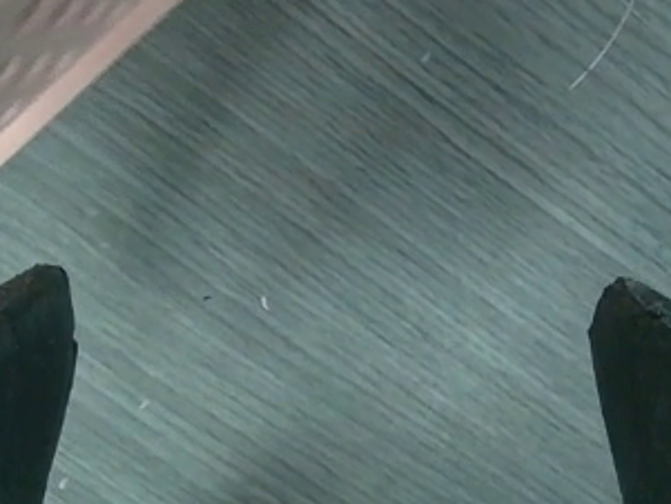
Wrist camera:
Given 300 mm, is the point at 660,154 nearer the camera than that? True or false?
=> True
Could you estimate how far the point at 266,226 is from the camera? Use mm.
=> 206 mm
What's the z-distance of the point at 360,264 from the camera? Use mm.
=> 209 mm
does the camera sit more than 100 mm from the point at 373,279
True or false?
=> True
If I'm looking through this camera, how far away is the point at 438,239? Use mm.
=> 207 mm
